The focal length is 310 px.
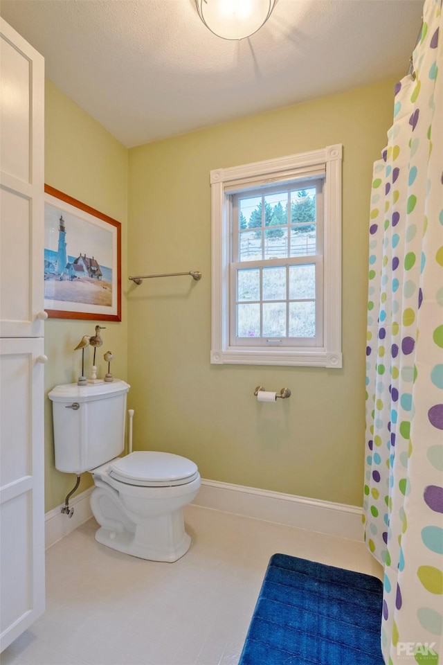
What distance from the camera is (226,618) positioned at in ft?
3.93

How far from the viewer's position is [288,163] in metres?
1.82

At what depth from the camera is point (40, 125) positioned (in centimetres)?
113

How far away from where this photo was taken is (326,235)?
69.1 inches

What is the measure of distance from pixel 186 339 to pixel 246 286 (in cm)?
53

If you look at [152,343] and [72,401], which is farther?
[152,343]

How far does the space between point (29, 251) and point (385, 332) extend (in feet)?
4.51

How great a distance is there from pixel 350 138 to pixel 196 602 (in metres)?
2.36

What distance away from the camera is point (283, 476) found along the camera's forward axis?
183 cm

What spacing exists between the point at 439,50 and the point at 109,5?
1.32 metres

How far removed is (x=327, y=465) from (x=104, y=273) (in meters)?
1.79

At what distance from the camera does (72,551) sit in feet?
5.13

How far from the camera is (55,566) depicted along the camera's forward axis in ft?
4.78

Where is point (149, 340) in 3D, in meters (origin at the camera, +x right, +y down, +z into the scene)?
(-0.51, 0.06, 2.17)

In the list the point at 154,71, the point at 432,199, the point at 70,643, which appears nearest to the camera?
the point at 432,199

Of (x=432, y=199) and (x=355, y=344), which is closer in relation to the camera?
(x=432, y=199)

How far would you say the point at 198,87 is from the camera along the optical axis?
5.49ft

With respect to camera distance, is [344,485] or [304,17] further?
[344,485]

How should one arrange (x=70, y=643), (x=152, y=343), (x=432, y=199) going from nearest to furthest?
1. (x=432, y=199)
2. (x=70, y=643)
3. (x=152, y=343)

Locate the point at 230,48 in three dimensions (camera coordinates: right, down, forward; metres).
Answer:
(0.04, -1.33, 1.44)

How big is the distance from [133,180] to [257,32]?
1184 millimetres

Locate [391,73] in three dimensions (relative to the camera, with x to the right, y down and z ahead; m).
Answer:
(0.87, -1.33, 1.59)

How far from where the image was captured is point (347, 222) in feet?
5.63
